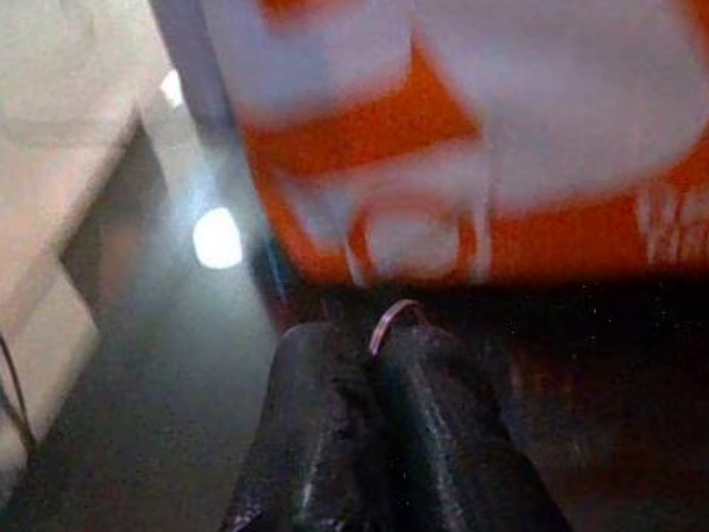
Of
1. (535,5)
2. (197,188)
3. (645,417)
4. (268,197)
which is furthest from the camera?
(197,188)

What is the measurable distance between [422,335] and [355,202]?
0.654ft

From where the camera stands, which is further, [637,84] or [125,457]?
[125,457]

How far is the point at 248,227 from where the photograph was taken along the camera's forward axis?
39.3 centimetres

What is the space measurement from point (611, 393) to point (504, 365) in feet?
0.14

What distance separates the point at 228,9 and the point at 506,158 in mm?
120

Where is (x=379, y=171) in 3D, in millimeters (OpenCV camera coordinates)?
(9, -37, 267)

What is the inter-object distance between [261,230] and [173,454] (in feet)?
0.49

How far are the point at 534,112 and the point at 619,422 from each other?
0.12 metres

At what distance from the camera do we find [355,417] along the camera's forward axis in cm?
6.9

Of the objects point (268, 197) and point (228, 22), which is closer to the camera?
point (228, 22)

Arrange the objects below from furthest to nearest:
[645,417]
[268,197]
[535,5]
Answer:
[268,197] → [645,417] → [535,5]

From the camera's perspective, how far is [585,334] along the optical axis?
0.29 m

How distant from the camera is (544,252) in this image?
0.892ft

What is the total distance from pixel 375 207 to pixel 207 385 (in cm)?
11.6

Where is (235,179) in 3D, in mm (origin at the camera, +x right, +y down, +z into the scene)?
(-79, -56, 433)

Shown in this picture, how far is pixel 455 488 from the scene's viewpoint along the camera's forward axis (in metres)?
0.06

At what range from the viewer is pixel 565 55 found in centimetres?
21.5

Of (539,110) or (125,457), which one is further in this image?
(125,457)

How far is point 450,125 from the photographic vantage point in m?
0.24

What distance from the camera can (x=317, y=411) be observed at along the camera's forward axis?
68 millimetres

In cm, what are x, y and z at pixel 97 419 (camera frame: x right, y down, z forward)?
(-12.4, 7.4, 30.6)

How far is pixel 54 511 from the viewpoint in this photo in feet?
0.89
